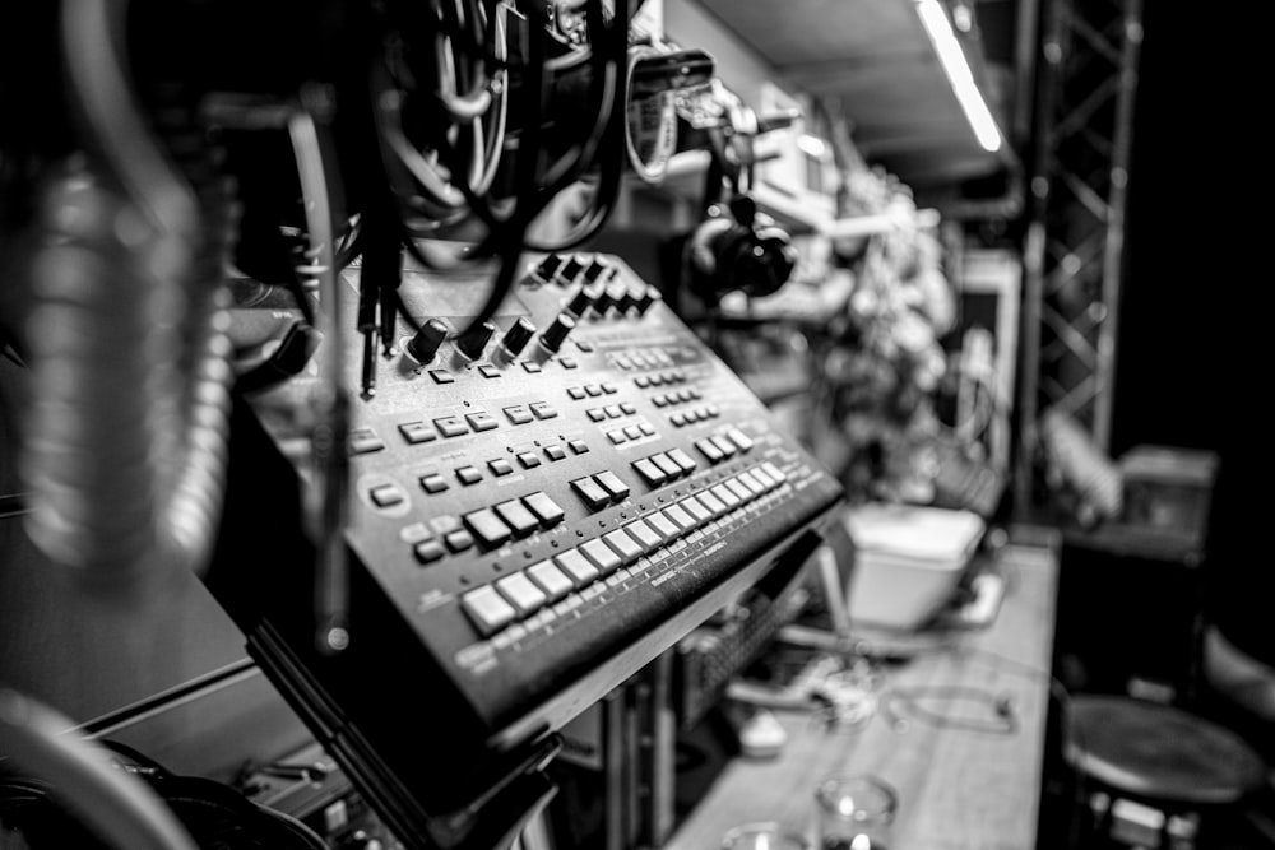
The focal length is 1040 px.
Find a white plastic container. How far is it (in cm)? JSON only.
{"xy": [907, 561], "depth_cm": 173.0}
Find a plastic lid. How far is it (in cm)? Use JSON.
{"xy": [914, 530], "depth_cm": 190.6}
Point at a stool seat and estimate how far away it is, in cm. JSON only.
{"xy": [1159, 751], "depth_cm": 176.7}
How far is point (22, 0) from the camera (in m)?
0.59
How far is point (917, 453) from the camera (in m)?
2.21
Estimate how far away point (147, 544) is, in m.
0.61
